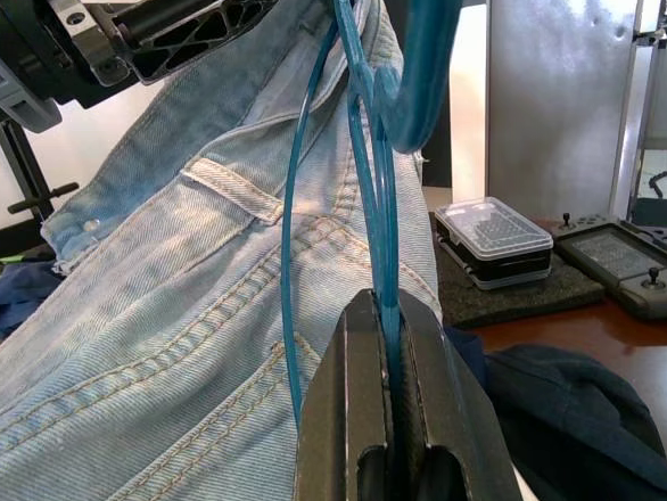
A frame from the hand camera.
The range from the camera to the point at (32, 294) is 48.1cm.
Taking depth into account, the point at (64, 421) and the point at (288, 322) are 6.5cm apart.
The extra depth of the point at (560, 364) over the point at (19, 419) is 16.0cm.
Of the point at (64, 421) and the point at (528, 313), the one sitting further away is the point at (528, 313).
